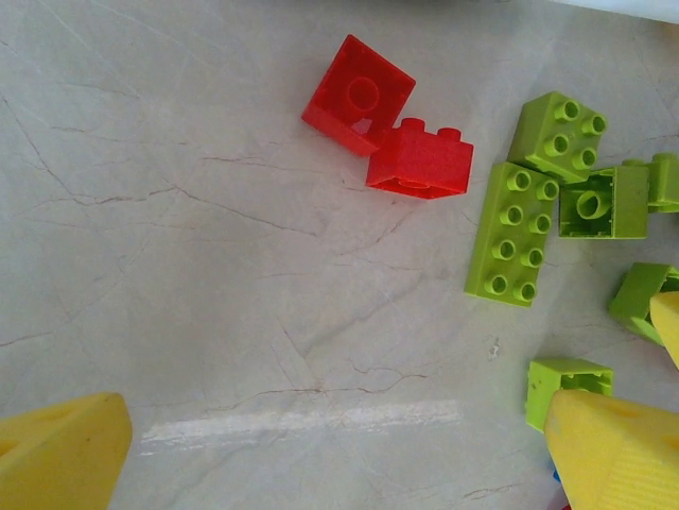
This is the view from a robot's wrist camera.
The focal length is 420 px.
(1) Suppose the long lime green brick at pixel [507, 257] was the goal and the gripper had been traveling to the left as the camera sees it. Has it overshot or stopped short?
Solution: Overshot
(2) In a vertically flipped version of this photo, is the square lime green brick at pixel [550, 374] on the left or right?
Solution: Right
(3) Should someone behind the camera, looking the same way, grab the long lime green brick at pixel [507, 257] with their right or left hand if they want to reach across their body?
Solution: Left
